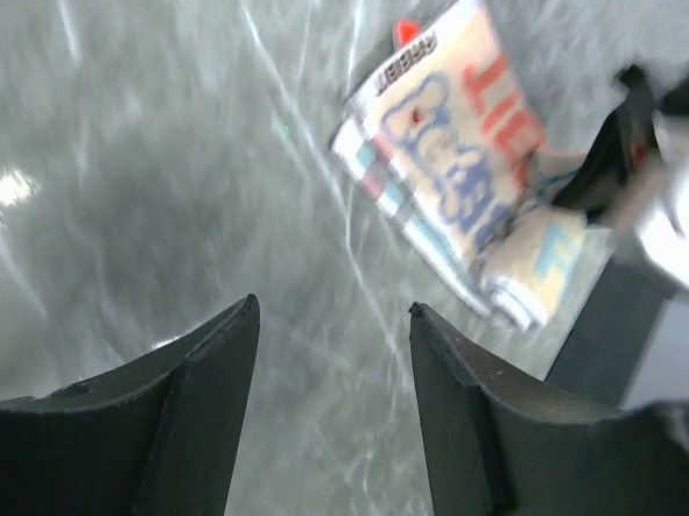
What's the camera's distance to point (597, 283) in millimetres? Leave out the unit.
399
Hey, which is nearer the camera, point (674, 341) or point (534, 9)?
point (534, 9)
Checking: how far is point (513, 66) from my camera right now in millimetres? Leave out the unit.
321
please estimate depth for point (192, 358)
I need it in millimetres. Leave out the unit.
94
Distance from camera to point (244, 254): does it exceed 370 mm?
No.
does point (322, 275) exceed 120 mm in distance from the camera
Yes.
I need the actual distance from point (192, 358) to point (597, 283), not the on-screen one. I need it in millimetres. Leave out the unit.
398
